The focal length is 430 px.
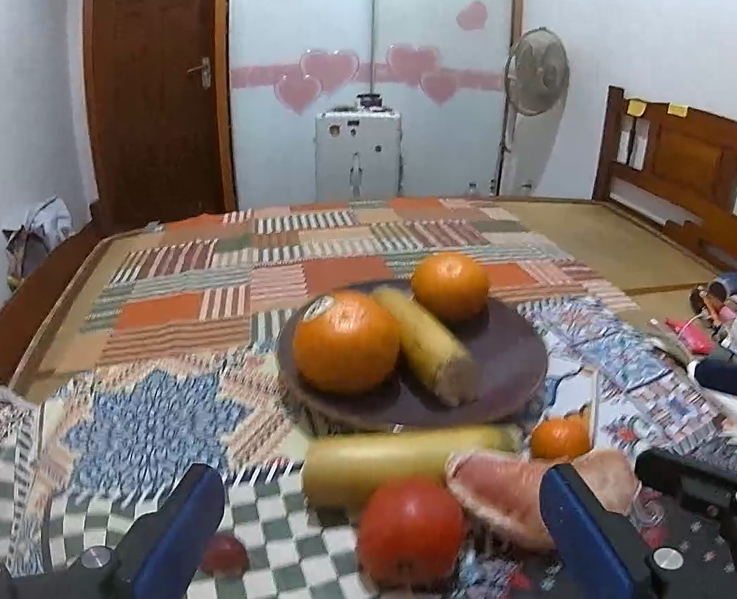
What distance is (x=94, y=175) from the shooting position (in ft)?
7.533

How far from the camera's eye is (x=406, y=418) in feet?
0.830

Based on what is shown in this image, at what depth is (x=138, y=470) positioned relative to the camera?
22.6cm

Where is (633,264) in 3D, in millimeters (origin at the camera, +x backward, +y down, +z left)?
(-1027, -115, -726)

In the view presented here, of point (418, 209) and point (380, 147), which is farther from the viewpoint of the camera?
point (380, 147)

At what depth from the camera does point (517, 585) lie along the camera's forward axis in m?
0.159

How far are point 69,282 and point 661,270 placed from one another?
1.577m

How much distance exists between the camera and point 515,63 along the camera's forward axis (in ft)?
5.056

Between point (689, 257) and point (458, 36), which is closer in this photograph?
point (689, 257)

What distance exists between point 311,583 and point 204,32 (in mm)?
2787

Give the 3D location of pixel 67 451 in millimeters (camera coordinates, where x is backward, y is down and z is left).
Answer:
(-223, 94, 204)

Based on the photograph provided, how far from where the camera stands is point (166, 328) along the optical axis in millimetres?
719

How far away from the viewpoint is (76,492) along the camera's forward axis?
0.637ft

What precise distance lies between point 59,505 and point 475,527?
238mm

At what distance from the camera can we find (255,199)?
2121 mm

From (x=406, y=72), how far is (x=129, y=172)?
1.775 m

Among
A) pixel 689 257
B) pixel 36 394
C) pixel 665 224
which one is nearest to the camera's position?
pixel 36 394

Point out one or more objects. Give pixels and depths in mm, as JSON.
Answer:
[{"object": "door", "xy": [151, 74], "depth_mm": 2131}, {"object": "red tomato", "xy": [412, 532], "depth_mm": 152}, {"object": "fan", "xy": [537, 72], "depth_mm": 1587}, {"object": "small dark red fruit", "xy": [224, 553], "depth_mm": 169}, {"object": "dark round plate", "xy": [511, 359], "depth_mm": 301}]
